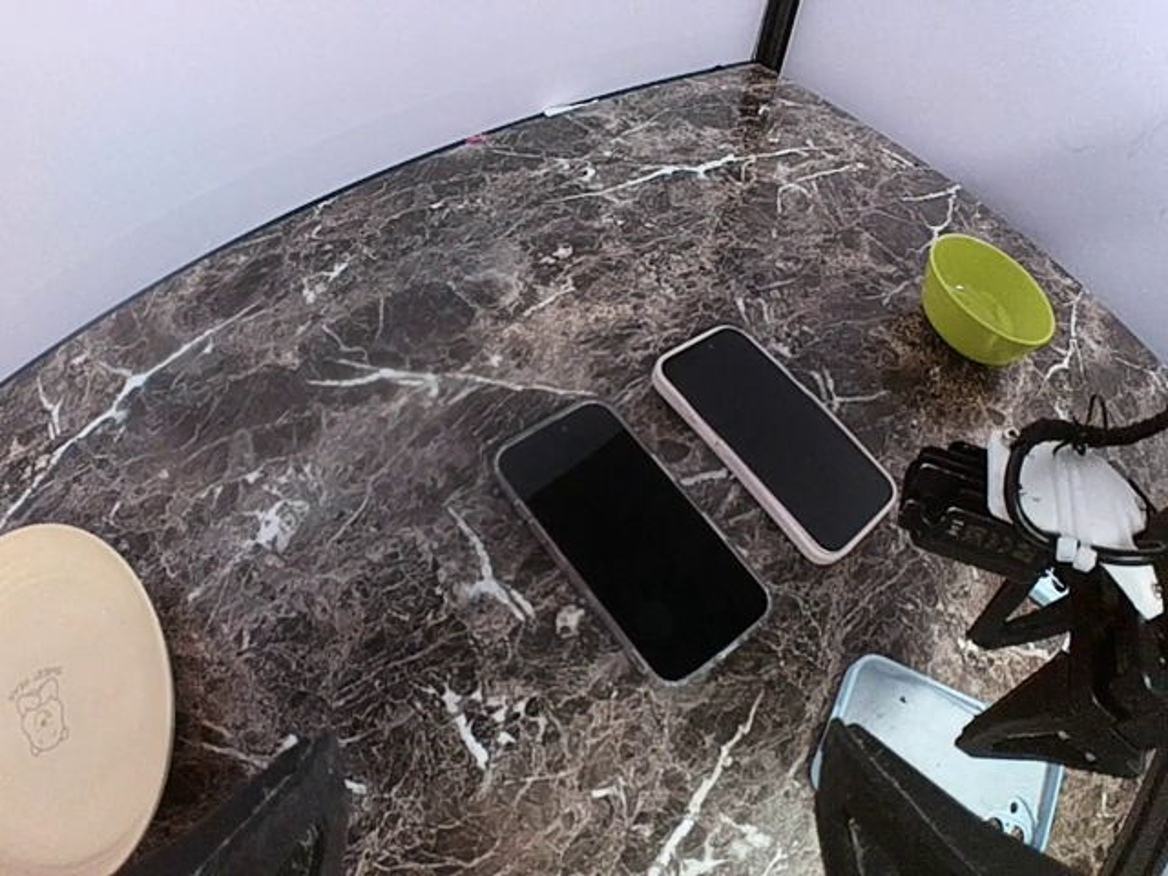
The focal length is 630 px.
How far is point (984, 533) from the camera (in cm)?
16.0
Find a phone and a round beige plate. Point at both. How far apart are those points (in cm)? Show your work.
Phone: at (670, 588), depth ≈ 28.7 cm
Round beige plate: at (86, 694), depth ≈ 23.3 cm
Difference across the image ≈ 29.8 cm
Depth difference = 28.7 - 23.3 = 5.4 cm
Straight-line distance = sqrt(difference across the image^2 + depth difference^2) = sqrt(29.8^2 + 5.4^2) = 30.3 cm
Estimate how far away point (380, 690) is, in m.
0.261
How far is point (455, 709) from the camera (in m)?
0.259
